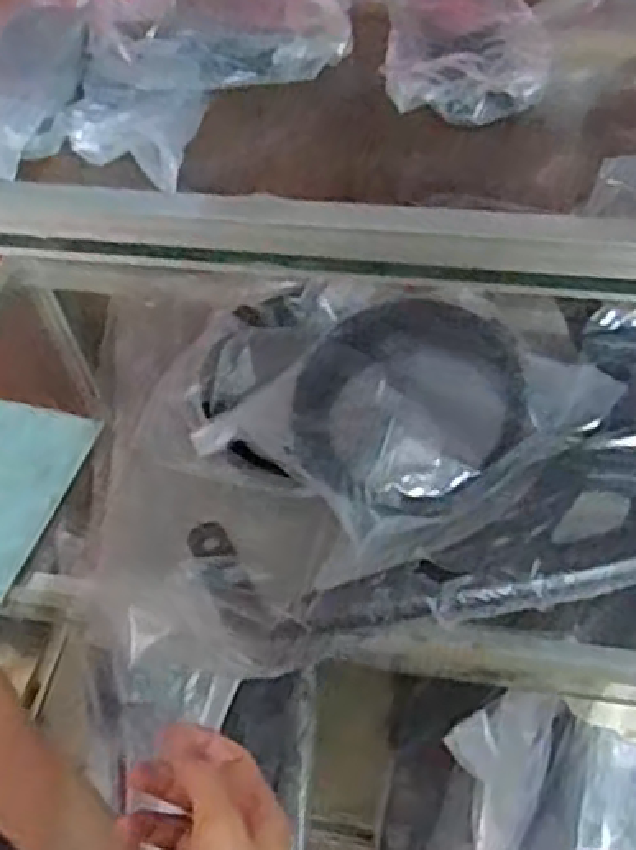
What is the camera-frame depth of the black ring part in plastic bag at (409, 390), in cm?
66.3
